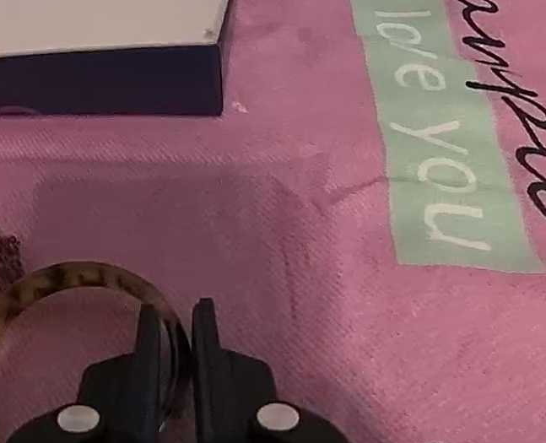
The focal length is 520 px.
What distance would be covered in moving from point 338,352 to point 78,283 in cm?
7.5

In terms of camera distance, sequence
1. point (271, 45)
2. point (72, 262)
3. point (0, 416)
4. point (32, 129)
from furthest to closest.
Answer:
point (271, 45) → point (32, 129) → point (72, 262) → point (0, 416)

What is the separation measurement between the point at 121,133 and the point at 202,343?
0.113m

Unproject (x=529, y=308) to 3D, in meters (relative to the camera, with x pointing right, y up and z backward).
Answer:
(0.078, -0.026, -0.141)

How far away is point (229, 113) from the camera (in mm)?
194

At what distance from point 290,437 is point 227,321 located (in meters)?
0.069

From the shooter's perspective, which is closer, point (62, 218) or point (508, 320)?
point (508, 320)

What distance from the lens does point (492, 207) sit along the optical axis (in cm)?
16.7

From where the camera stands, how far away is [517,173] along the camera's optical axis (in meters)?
0.177

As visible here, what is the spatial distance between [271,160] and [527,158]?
0.328ft

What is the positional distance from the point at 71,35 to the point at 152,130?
0.299 feet

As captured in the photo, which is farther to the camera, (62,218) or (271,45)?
(271,45)

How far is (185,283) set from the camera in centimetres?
14.6

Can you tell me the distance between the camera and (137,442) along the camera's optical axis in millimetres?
70

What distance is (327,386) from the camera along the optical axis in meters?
0.127

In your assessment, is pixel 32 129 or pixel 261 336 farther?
pixel 32 129

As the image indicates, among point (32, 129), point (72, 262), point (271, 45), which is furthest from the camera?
point (271, 45)

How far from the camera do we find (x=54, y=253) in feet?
0.495

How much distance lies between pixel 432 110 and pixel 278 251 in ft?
0.302

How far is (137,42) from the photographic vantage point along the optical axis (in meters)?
0.226

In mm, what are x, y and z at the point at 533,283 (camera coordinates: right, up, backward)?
(82, -20, -146)

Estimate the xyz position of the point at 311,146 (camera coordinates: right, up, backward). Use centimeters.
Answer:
(1.4, 2.6, -18.3)

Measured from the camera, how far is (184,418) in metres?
0.118
